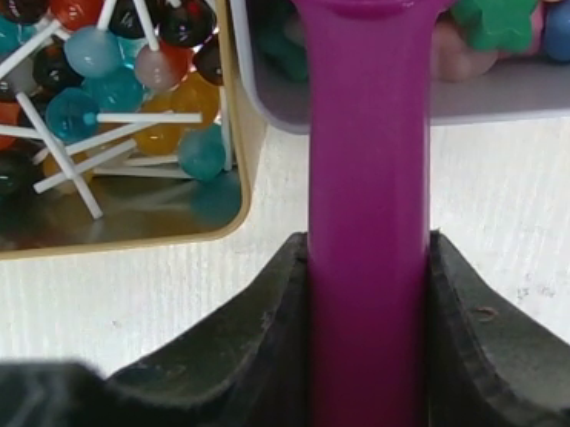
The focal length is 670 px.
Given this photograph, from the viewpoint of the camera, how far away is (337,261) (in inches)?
4.70

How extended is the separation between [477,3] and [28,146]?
5.21 inches

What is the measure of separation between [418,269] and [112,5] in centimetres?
11.2

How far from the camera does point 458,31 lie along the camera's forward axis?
165 mm

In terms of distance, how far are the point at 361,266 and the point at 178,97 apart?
95mm

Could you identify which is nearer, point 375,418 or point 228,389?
point 228,389

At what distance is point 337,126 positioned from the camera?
0.394 feet

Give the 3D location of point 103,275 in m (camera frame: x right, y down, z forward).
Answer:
(-0.060, 0.020, 0.235)

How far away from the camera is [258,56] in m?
0.155

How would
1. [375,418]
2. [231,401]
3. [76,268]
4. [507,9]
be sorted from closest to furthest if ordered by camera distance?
1. [231,401]
2. [375,418]
3. [507,9]
4. [76,268]

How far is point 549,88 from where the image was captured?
154mm

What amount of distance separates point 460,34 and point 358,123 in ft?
0.207

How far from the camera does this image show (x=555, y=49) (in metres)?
0.166

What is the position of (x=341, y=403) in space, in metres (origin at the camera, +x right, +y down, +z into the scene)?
(0.010, 0.033, 0.118)

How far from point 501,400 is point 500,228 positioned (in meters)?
0.169

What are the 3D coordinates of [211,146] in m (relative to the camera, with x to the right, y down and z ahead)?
(-0.020, -0.020, 0.196)

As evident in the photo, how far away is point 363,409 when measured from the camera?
117mm

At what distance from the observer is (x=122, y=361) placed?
0.822ft

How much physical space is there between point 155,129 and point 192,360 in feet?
0.395

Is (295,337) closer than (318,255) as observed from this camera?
Yes

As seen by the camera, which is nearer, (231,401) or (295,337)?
(231,401)

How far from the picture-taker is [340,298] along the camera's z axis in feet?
0.390

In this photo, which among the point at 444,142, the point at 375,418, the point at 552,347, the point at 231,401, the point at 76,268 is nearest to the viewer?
the point at 231,401
